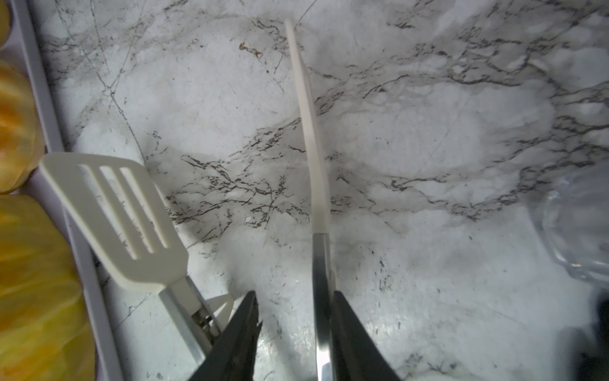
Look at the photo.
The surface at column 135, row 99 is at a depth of 164 millimeters.
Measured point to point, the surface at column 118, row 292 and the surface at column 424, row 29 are 272 millimeters apart.
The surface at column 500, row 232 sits 122 millimeters from the camera.
